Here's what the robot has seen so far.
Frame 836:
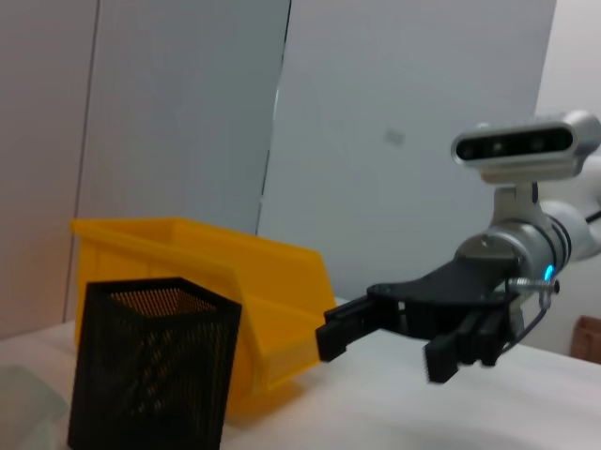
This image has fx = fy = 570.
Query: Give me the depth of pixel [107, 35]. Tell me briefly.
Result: It's about 57.7 centimeters away.
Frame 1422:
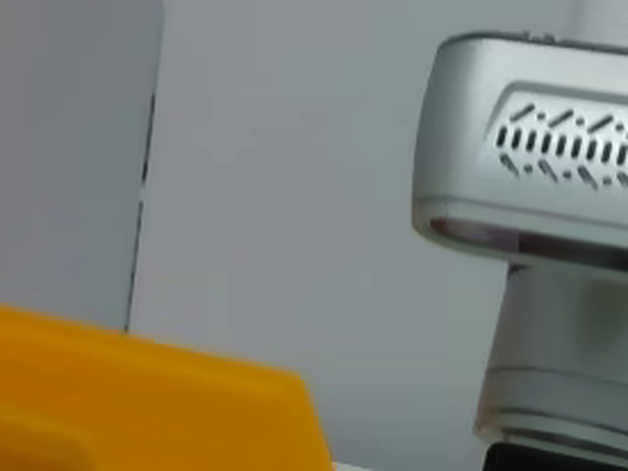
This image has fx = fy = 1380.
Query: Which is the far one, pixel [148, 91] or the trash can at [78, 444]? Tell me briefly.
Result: It would be pixel [148, 91].
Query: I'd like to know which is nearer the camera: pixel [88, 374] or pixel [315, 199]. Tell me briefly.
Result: Pixel [88, 374] is closest.
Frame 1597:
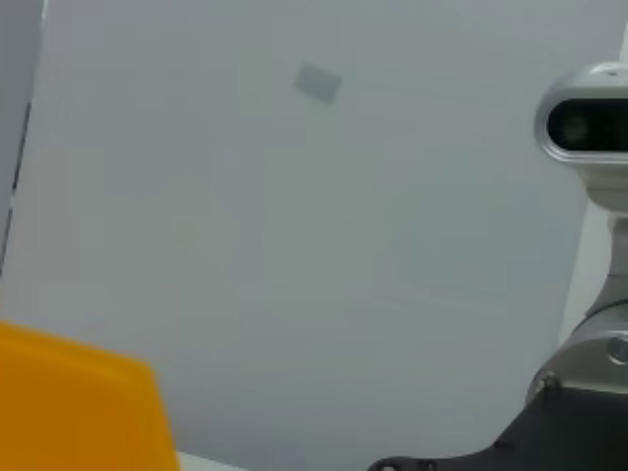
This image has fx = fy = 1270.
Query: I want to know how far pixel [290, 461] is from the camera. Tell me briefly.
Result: 90.7 centimeters from the camera.
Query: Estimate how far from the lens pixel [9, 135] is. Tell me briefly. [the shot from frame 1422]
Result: It's 76.2 centimeters away.
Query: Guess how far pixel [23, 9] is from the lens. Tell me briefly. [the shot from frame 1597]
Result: The camera is 86.0 centimeters from pixel [23, 9].
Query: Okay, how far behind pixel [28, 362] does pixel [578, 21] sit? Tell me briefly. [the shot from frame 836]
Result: Close to 170.5 centimeters.
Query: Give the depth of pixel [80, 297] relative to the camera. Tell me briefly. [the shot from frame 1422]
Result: Its depth is about 86.2 centimeters.
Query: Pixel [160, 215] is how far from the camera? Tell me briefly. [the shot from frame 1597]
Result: Somewhere near 89.9 centimeters.
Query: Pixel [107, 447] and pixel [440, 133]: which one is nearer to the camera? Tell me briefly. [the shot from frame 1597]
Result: Closer: pixel [107, 447]
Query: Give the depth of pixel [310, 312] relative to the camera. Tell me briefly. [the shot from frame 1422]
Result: Roughly 91.8 centimeters.
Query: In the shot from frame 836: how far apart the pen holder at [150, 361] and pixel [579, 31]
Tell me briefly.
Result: They're about 235.8 centimeters apart.
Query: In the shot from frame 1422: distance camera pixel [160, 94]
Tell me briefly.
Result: The camera is 91.7 centimeters from pixel [160, 94].
